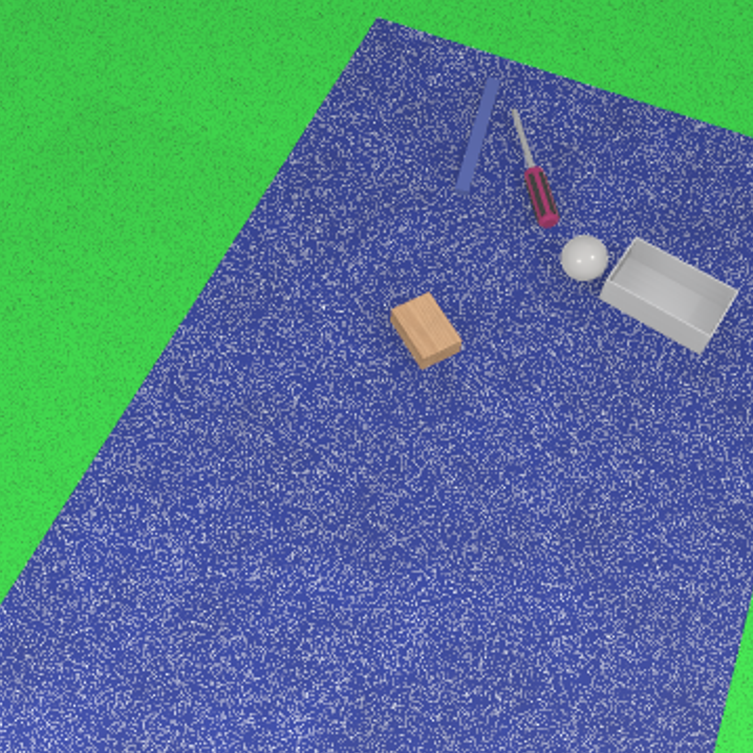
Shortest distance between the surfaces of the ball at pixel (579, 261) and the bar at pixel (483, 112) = 11.4 centimetres
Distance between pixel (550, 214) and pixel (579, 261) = 6.7 centimetres
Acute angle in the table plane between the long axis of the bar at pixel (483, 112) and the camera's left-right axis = 74 degrees
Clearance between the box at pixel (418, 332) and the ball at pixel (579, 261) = 12.6 centimetres
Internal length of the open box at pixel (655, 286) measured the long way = 10.0 centimetres
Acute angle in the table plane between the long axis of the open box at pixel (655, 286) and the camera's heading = 57 degrees
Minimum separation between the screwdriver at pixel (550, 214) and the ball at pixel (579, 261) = 3.1 centimetres
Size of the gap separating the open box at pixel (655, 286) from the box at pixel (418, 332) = 14.5 centimetres
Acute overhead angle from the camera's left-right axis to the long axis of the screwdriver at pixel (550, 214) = 81 degrees
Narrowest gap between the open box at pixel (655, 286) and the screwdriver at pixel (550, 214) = 7.2 centimetres
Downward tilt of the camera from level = 63 degrees
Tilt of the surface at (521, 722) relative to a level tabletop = 0 degrees
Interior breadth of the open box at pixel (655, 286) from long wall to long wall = 5.6 centimetres
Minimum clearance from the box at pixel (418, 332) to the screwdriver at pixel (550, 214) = 14.0 centimetres
